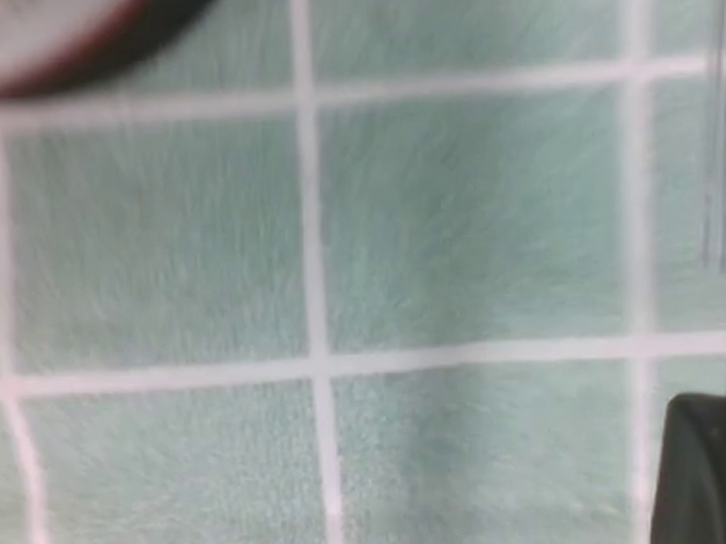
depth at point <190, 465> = 0.19 m
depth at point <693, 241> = 0.18 m
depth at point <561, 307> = 0.18 m
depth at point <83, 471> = 0.20 m
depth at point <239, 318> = 0.19 m
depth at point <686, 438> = 0.11 m
